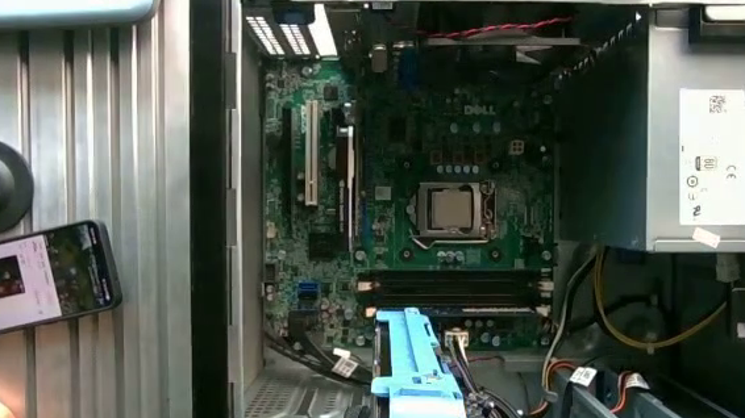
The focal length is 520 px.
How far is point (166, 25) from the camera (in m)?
0.449
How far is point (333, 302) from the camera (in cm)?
44.0
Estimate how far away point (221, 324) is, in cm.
28.4
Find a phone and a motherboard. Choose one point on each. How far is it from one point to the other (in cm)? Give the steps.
Phone: at (50, 275), depth ≈ 44.4 cm
Motherboard: at (407, 187), depth ≈ 43.9 cm
Difference in the image plane ≈ 31.6 cm
Depth difference = 44.4 - 43.9 = 0.5 cm
Straight-line distance = √(difference in the image plane² + depth difference²) = √(31.6² + 0.5²) = 31.6 cm
